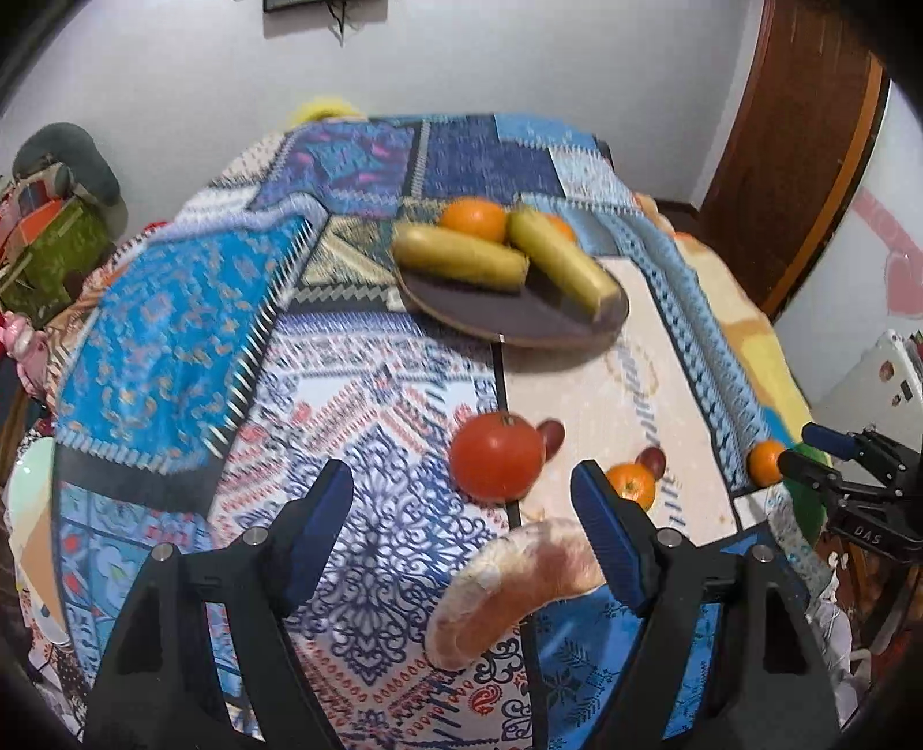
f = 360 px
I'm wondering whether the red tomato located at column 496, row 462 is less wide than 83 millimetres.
yes
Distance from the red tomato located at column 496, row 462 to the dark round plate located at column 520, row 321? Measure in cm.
Looks like 13.0 centimetres.
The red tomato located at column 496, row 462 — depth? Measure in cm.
Estimated at 16.4 centimetres.
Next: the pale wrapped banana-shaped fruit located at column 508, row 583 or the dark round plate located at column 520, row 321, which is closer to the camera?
Should be the pale wrapped banana-shaped fruit.
